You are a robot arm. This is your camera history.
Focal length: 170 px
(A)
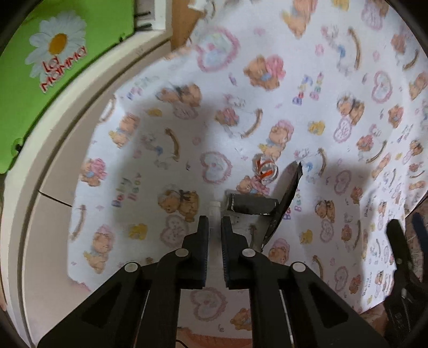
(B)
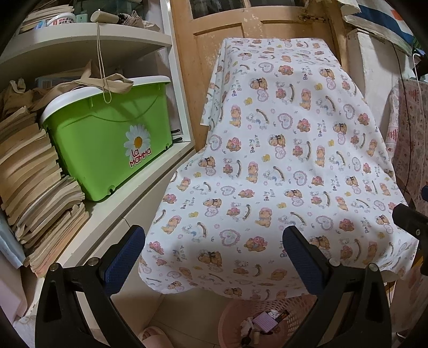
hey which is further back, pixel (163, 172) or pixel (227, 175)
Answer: pixel (163, 172)
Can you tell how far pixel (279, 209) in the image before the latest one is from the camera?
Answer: 5.7 inches
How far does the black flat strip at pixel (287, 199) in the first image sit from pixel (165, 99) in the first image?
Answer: 5.7 inches
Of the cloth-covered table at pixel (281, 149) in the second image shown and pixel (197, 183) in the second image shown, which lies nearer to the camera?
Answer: the cloth-covered table at pixel (281, 149) in the second image shown
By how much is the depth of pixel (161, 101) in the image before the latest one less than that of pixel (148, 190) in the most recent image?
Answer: 12.4 inches
